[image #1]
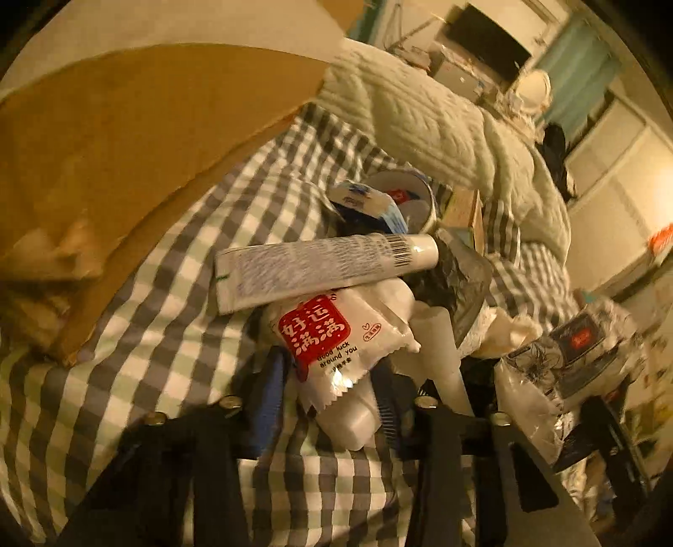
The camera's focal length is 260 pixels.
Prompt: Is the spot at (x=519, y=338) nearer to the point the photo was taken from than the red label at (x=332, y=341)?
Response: Nope

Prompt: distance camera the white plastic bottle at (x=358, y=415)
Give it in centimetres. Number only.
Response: 12.1

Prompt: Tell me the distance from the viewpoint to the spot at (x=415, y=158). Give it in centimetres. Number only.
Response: 27.6

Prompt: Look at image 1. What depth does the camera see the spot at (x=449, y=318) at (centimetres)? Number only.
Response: 14.5

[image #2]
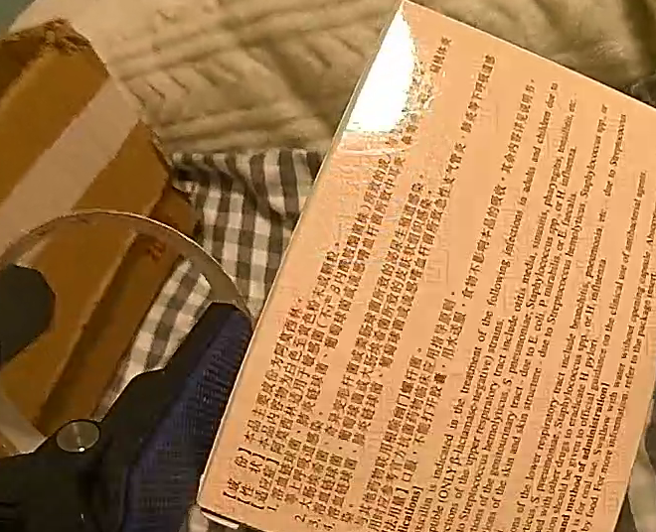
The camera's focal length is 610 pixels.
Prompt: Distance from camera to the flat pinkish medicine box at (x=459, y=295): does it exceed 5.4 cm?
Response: Yep

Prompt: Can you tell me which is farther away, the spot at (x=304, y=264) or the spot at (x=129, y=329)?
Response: spot at (x=129, y=329)

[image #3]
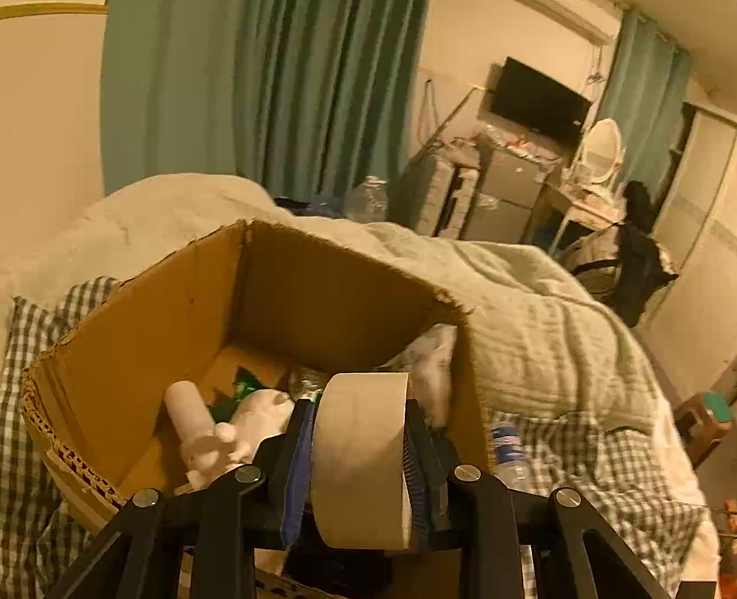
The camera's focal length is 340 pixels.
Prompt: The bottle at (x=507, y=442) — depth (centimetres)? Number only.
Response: 36.1

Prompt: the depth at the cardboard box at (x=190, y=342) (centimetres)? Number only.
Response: 28.2

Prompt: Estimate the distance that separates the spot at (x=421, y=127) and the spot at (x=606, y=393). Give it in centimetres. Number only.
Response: 212.5

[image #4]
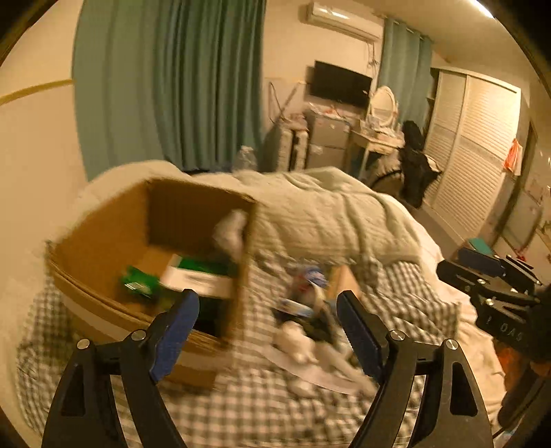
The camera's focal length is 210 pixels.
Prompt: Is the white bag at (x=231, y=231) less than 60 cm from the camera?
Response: Yep

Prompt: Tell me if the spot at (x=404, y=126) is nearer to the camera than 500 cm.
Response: Yep

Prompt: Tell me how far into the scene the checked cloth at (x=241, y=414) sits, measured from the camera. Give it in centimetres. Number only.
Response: 19.3

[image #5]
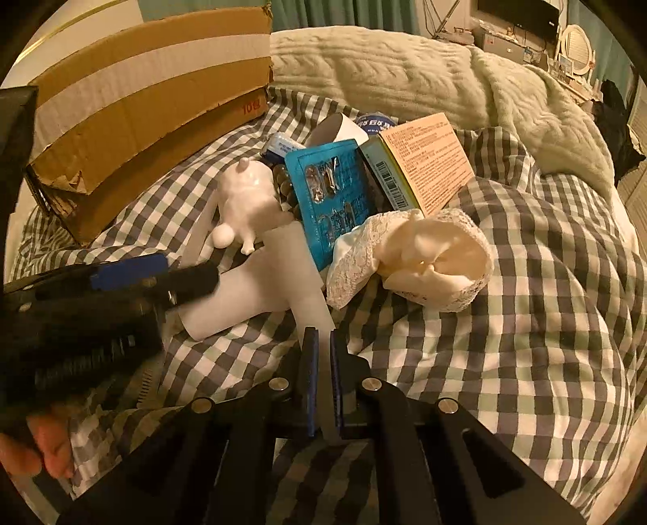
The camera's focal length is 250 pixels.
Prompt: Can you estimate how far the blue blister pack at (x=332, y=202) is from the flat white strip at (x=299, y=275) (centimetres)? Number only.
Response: 5.3

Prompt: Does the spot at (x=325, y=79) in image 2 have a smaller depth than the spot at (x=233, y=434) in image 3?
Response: Nope

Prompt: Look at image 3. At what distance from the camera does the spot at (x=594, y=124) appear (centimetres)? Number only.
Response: 194.4

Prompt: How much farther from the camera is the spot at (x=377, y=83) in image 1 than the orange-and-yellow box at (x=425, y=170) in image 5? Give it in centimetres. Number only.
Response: 9.9

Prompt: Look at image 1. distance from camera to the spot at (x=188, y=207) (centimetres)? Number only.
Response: 12.2

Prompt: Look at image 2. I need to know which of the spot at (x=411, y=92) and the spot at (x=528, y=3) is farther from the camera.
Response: spot at (x=528, y=3)

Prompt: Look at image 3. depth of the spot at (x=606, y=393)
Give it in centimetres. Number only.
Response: 42.8

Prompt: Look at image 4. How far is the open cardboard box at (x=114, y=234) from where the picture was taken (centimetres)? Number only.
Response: 29.0

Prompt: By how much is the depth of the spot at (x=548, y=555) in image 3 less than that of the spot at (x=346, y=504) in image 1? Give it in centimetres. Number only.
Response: 4.6

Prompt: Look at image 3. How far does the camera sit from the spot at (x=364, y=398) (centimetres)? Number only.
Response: 11.3

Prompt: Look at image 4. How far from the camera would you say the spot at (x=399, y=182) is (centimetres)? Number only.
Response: 158.4

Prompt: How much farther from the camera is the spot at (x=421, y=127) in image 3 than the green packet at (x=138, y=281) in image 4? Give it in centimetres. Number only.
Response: 181.5

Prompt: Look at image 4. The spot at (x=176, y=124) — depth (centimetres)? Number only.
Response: 199.4

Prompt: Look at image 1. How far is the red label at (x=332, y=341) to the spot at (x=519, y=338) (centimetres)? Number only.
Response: 14.6

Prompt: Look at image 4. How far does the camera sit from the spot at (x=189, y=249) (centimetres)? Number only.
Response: 43.2

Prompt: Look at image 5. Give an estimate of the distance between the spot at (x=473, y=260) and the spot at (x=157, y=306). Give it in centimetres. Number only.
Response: 14.1

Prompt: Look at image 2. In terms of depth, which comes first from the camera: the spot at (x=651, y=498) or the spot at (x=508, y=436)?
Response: spot at (x=508, y=436)

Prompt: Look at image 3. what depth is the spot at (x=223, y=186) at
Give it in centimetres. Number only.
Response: 70.8

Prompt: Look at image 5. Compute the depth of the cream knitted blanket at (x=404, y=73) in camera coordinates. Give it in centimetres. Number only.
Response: 21.7

